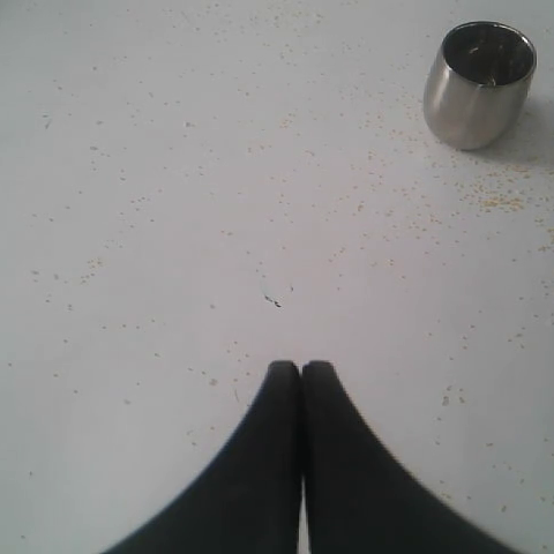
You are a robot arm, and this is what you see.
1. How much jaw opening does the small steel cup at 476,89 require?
70 millimeters
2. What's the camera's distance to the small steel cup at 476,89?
394 millimeters
